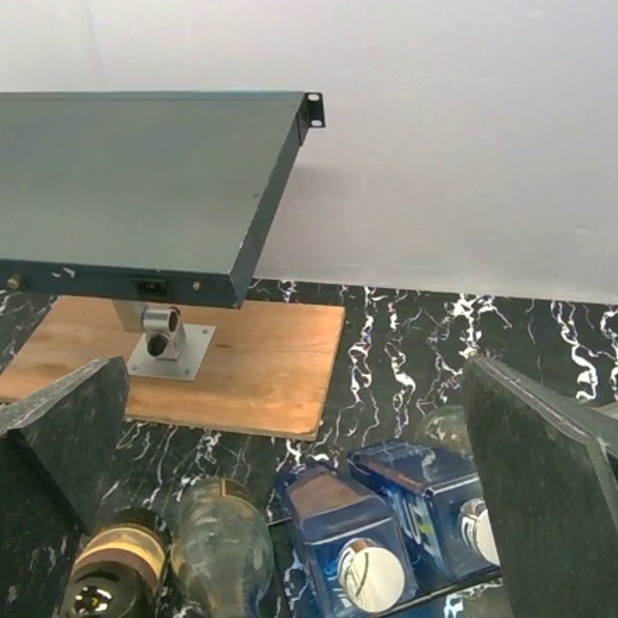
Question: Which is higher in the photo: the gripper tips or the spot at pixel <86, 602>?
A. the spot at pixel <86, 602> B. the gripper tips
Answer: B

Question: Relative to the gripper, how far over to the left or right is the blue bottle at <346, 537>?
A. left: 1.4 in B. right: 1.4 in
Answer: B

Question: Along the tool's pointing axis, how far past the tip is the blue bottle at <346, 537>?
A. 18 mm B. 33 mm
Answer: B

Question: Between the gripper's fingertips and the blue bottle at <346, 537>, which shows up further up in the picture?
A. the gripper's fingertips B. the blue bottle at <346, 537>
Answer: A

